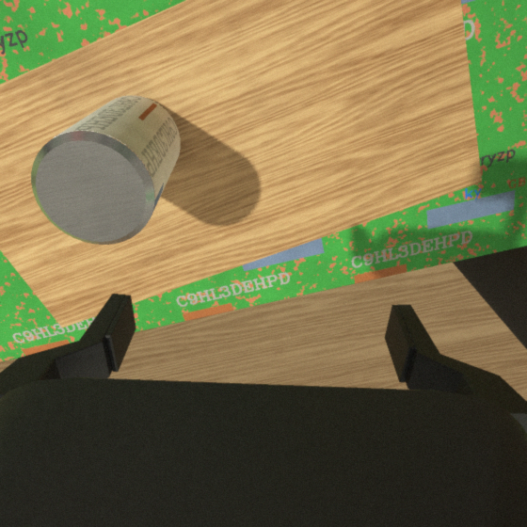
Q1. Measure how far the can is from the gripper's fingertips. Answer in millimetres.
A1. Around 139 mm

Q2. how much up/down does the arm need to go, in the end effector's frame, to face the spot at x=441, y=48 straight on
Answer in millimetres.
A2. 56 mm up

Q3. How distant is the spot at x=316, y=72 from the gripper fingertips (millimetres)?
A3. Around 247 mm

